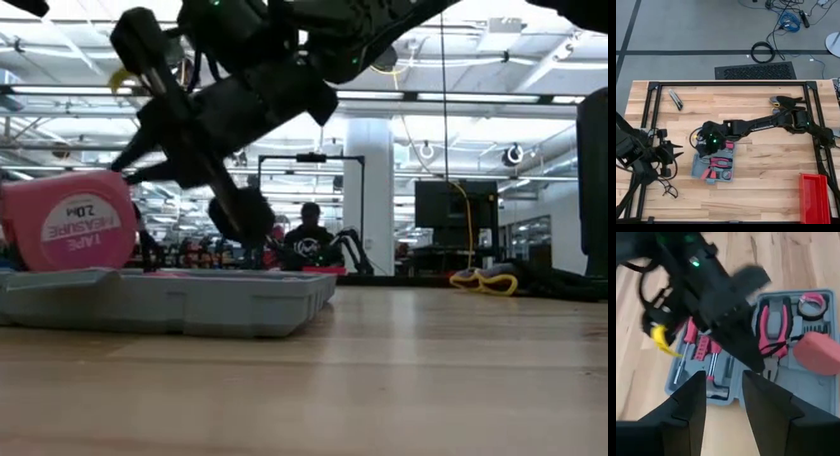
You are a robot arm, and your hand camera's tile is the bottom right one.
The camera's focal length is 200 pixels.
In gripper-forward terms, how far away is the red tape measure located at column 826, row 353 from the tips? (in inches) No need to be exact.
5 inches

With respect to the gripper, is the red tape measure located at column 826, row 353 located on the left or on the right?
right

